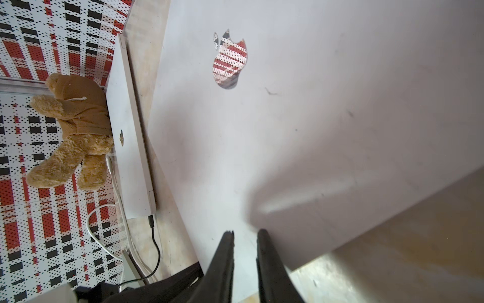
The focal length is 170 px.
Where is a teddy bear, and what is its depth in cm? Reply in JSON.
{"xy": [76, 105], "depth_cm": 44.9}
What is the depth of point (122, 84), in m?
0.308
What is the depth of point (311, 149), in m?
0.075
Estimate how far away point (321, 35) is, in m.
0.068
